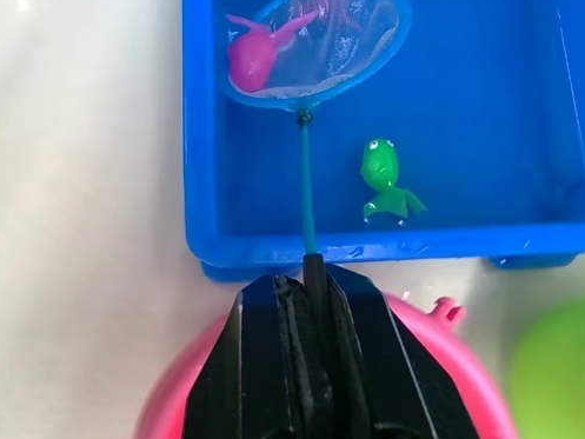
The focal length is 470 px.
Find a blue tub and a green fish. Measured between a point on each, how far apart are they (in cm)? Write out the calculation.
Blue tub: at (530, 197), depth ≈ 23.0 cm
Green fish: at (380, 170), depth ≈ 21.1 cm
Gap in the image plane ≈ 8.0 cm
Depth gap = 23.0 − 21.1 = 1.9 cm
Straight-line distance = √(gap in the image plane² + depth gap²) = √(8.0² + 1.9²) = 8.2 cm
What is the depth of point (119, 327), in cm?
22.3
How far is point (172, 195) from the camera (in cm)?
23.4
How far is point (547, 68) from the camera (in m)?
0.239
